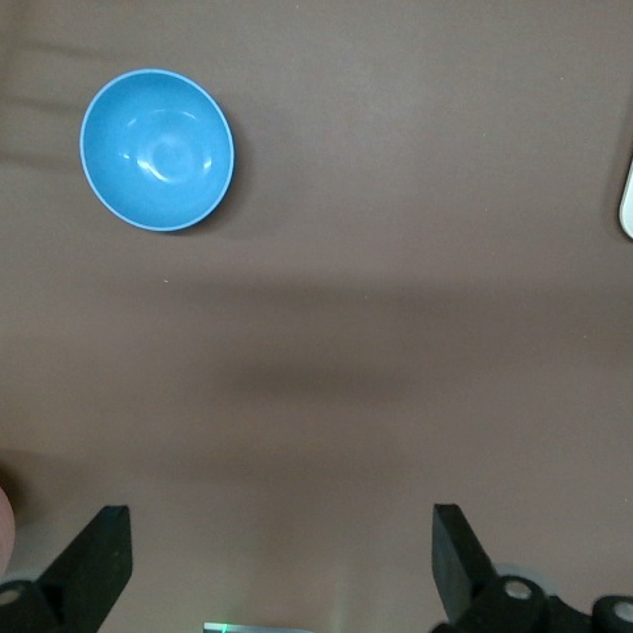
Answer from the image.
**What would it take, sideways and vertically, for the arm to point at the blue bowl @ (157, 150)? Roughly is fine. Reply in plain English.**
Centering the claw on the blue bowl @ (157, 150) means moving it 14 centimeters left and 19 centimeters up.

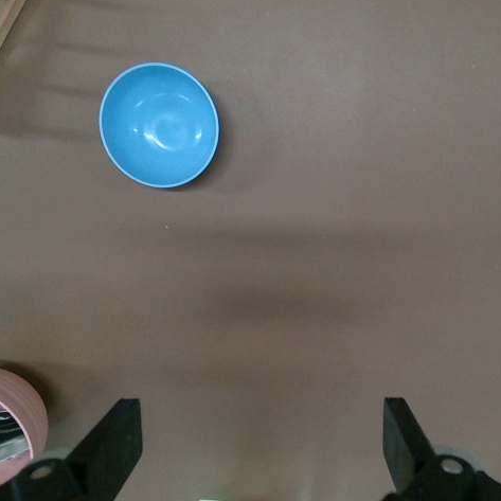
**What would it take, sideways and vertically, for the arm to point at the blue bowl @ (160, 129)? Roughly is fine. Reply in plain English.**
Centering the claw on the blue bowl @ (160, 129) means moving it 15 centimeters left and 18 centimeters up.

